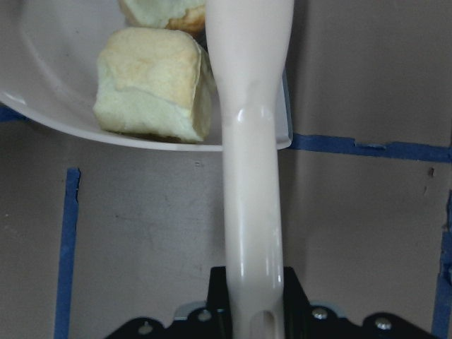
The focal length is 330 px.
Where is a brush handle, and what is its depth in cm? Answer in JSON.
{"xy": [252, 212], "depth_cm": 13.7}
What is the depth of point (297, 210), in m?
0.20
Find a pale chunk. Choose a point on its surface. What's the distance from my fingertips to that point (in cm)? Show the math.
Where the fingertips would meet: at (251, 287), depth ≈ 16.0 cm
Pale chunk: at (152, 92), depth ≈ 16.4 cm
Forward = object depth - fingertip depth = 16.4 - 16.0 = 0.4 cm
Right of the fingertips ≈ -4.9 cm
Down from the fingertips ≈ -9.6 cm
Straight-line distance = √(forward² + right² + down²) = √(0.4² + (-4.9)² + (-9.6)²) = 10.8 cm
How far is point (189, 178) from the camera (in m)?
0.21
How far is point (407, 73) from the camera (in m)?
0.20
